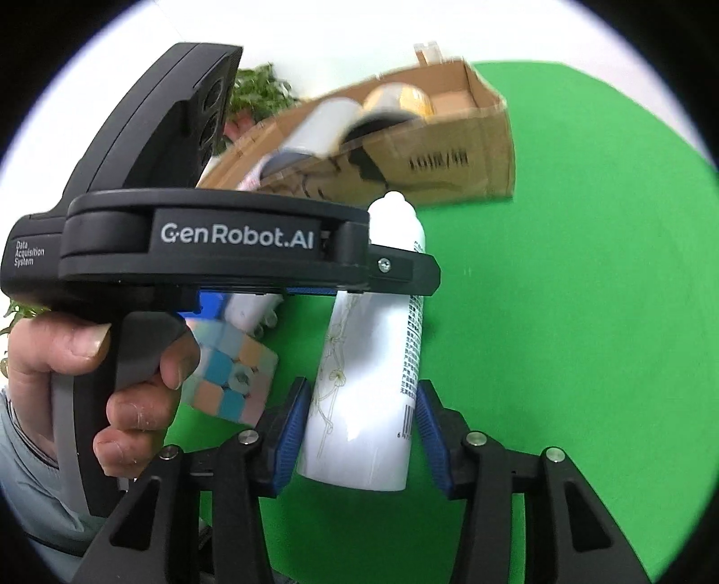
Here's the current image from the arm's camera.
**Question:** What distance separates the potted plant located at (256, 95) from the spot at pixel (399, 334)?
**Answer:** ~105.2 centimetres

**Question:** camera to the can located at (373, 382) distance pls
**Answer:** ~9.8 centimetres

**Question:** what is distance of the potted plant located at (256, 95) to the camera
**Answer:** ~71.2 centimetres

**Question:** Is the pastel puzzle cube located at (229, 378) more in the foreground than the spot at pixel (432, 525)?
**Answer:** no

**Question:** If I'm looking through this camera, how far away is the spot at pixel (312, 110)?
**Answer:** ~42.7 centimetres

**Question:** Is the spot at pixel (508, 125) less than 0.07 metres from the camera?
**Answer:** no

